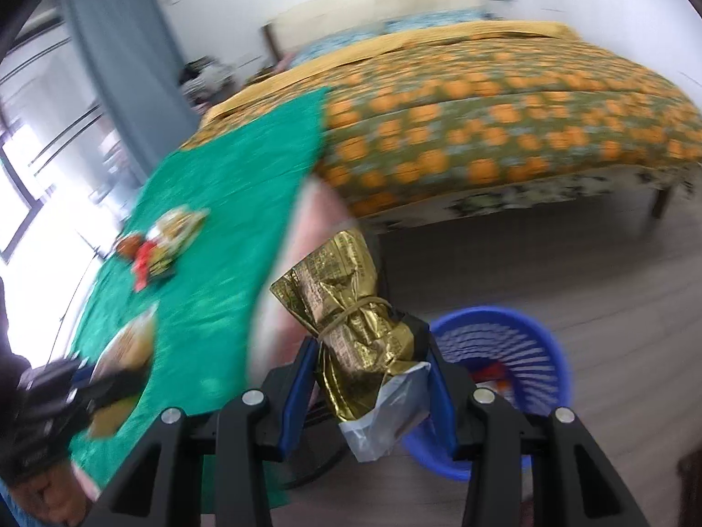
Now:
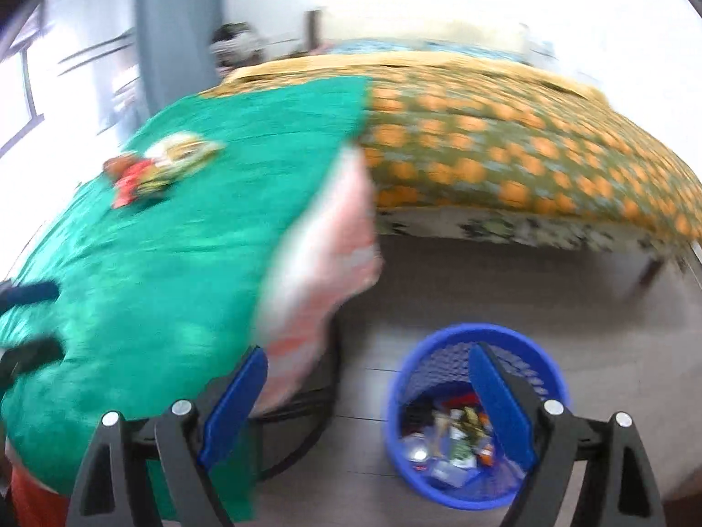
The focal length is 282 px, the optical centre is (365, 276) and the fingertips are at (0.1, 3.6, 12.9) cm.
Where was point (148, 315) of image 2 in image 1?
[181, 377]
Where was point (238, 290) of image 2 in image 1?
[234, 349]
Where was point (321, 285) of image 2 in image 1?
[290, 331]
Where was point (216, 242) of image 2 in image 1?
[216, 312]
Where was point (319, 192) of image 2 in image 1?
[281, 251]
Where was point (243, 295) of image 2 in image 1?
[238, 353]
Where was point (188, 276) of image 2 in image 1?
[202, 343]
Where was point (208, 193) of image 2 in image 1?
[204, 265]
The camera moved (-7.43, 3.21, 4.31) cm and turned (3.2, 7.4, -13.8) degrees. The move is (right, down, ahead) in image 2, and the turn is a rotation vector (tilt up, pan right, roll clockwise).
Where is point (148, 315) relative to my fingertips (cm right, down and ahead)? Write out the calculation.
Match in image 1: (181, 377)
Lens distortion: too large to triangulate
Depth: about 13.8 cm
Right of the camera: about -13.8 cm
Down from the camera: about 2.5 cm
Offset = (right, down, depth) - fingertips = (-13.8, 2.5, 13.8) - (0.1, 3.6, 12.9) = (-13.9, -1.1, 0.9) cm
Between the fingers? no
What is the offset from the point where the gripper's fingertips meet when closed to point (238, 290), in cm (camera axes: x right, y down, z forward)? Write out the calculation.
Match in image 1: (234, 349)
Lens distortion: too large to triangulate
Depth: about 14.3 cm
Right of the camera: about -7.0 cm
Down from the camera: about 0.8 cm
Offset = (right, down, depth) - fingertips = (-7.0, 0.8, 14.3) - (0.1, 3.6, 12.9) = (-7.1, -2.8, 1.4) cm
Between the fingers? no
